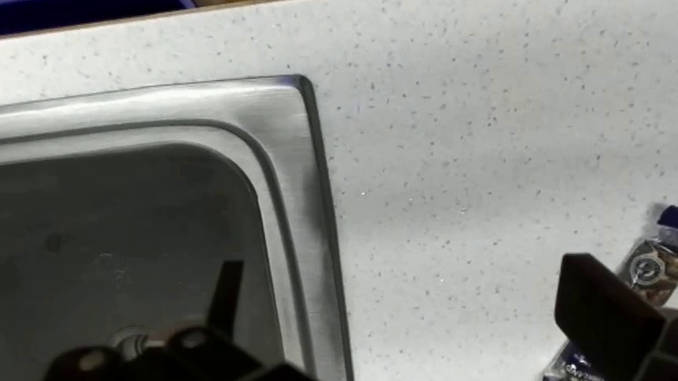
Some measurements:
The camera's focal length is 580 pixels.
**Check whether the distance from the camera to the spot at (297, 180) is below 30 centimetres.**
no

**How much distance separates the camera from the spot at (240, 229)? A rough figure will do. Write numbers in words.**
fifty-three centimetres

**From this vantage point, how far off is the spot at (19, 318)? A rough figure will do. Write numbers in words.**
fifty-eight centimetres

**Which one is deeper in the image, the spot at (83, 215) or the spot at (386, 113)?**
the spot at (83, 215)

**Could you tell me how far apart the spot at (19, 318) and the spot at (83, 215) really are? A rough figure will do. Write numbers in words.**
fifteen centimetres

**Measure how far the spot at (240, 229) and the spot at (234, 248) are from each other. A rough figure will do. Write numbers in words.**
two centimetres

